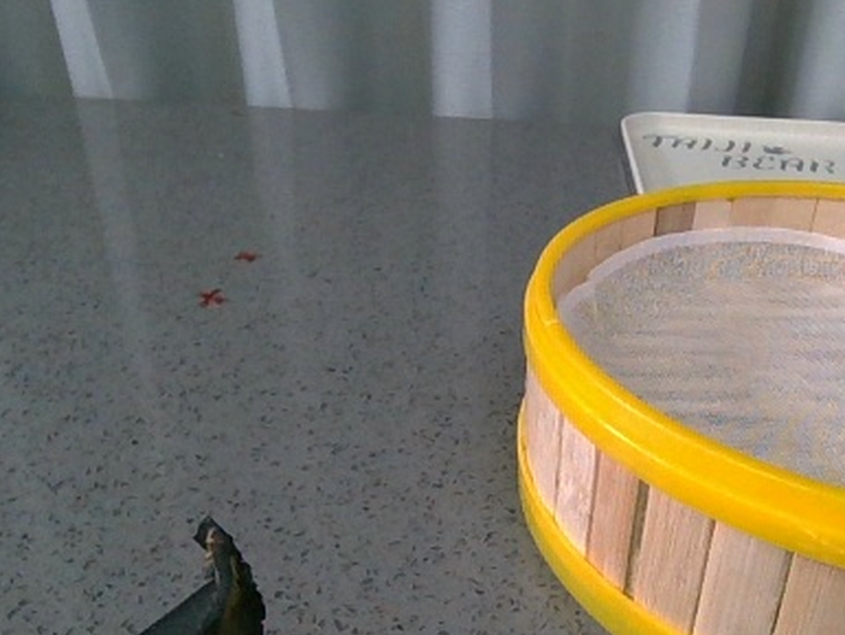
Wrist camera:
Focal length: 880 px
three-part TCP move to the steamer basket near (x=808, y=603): 4.9 centimetres to the right, 6.0 centimetres down, 6.5 centimetres forward.
